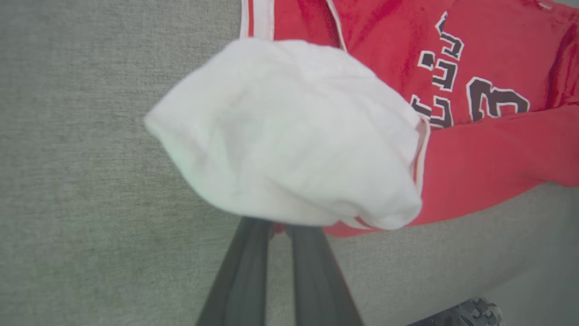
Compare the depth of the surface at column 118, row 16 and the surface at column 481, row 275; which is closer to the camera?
the surface at column 118, row 16
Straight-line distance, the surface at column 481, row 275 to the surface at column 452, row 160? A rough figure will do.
5 in
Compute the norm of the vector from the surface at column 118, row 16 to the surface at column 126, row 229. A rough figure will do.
5 in
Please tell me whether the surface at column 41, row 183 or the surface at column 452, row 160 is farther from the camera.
the surface at column 452, row 160
